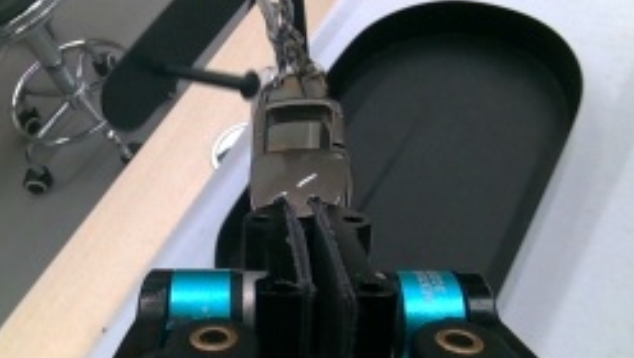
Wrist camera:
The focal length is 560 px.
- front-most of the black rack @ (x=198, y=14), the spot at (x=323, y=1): the black rack @ (x=198, y=14)
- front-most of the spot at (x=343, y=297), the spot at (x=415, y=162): the spot at (x=343, y=297)
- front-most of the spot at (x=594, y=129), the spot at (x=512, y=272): the spot at (x=512, y=272)
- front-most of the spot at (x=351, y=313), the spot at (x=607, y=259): the spot at (x=351, y=313)
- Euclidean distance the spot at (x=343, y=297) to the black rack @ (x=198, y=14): 14.8 centimeters
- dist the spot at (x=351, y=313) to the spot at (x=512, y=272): 26.9 centimeters
